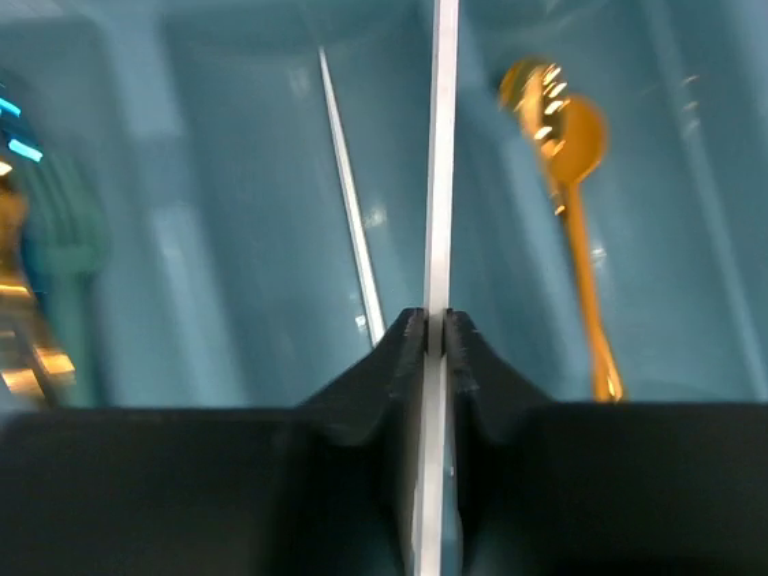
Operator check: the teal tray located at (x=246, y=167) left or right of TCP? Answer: Left
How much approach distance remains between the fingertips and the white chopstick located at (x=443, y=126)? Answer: ~2.7 centimeters
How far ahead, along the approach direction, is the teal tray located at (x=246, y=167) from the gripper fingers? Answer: ~9.3 centimeters
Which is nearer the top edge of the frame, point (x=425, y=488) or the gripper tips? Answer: The gripper tips
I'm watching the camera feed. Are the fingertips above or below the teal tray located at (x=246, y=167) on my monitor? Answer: Below
